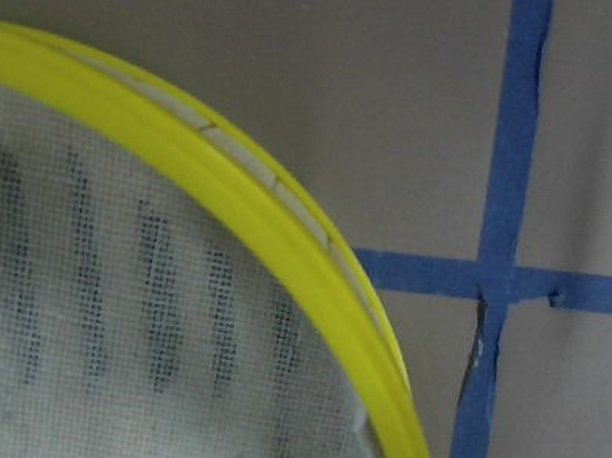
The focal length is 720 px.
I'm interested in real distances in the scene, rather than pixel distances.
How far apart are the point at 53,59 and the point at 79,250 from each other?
0.054 m

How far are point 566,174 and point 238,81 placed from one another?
0.081 m

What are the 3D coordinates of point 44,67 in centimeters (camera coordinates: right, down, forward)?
(-3.9, -2.4, 11.4)

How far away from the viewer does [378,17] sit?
6.59 inches

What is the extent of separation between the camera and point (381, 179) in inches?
6.83

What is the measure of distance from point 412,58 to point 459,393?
8.5cm

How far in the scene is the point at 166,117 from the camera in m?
0.115

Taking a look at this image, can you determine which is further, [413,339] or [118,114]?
[413,339]

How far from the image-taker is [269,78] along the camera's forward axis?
0.172 metres

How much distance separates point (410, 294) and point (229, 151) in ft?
0.239

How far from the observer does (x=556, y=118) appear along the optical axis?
168 millimetres

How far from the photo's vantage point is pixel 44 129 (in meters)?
0.150

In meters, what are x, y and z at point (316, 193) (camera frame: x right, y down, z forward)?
(0.003, -0.009, 0.175)

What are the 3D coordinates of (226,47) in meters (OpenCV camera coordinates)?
(-0.018, -0.042, 0.171)

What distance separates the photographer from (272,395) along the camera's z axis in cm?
16.0

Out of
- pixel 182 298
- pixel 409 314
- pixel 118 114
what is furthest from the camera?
pixel 409 314

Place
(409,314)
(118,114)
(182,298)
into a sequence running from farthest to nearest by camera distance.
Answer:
(409,314) > (182,298) > (118,114)

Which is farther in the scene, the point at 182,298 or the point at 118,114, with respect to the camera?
the point at 182,298

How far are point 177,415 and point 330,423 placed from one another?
0.120 ft

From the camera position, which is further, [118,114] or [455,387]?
[455,387]

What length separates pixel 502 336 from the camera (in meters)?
0.178

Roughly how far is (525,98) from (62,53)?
0.337 ft

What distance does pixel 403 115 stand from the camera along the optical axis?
0.171 meters
